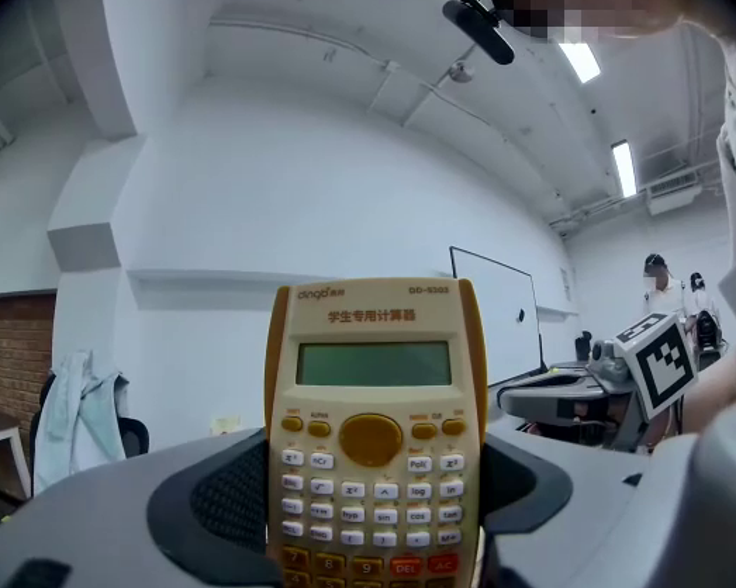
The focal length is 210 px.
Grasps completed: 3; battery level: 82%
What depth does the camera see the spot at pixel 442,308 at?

95 mm

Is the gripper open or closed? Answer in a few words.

Closed around an object

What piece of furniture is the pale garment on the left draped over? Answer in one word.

Chair

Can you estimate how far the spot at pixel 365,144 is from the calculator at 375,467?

1792 mm

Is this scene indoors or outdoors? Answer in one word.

Indoors

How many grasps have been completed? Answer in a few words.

3 grasps

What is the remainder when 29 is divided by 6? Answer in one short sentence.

The remainder is 5.

